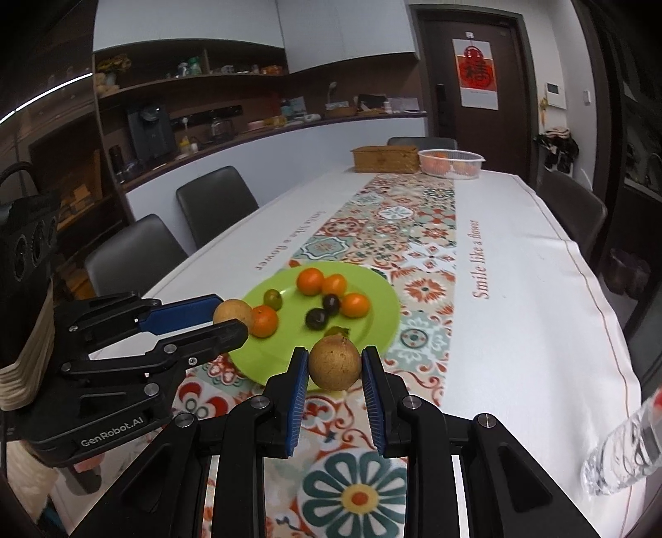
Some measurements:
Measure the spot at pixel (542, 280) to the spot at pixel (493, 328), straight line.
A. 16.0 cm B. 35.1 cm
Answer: A.
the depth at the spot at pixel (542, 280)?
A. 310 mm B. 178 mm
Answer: A.
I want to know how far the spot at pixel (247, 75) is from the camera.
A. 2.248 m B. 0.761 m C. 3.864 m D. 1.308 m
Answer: D.
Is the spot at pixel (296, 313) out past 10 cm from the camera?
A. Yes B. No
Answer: A.
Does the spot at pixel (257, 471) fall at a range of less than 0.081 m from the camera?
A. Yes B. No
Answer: A.
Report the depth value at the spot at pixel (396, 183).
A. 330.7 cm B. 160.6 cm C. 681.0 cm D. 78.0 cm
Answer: D.
